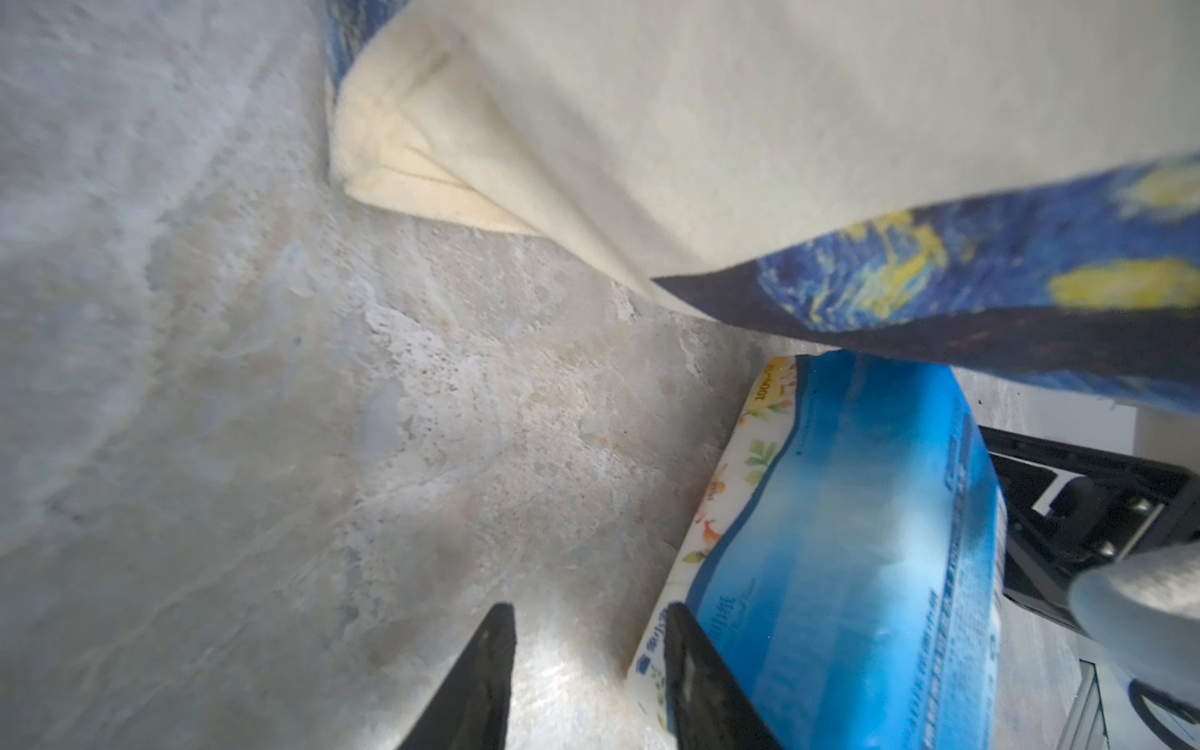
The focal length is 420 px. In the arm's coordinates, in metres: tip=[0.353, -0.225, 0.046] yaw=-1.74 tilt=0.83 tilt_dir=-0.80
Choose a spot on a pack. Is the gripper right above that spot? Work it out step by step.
Pack: at (844, 552)
Going straight down, the gripper lands at: (531, 584)
Offset right in the image: about 0.060 m
Offset up in the image: about 0.011 m
Image right, in the arm's axes = (cos(yaw), sin(yaw)) = (cos(-1.74), sin(-1.74)) = (-0.168, -0.986)
Image up, in the arm's axes = (-sin(yaw), cos(yaw)) = (0.986, -0.168)
Move = offset right * image right + offset up * image up = 0.060 * (-0.168, -0.986) + 0.011 * (0.986, -0.168) = (0.001, -0.061) m
Goal = tip + move = (0.353, -0.225) + (0.001, -0.061) = (0.354, -0.286) m
Distance to move = sqrt(0.001^2 + (-0.061)^2) = 0.061 m
Lined up (within 0.02 m)? 0.061 >= 0.02, so no
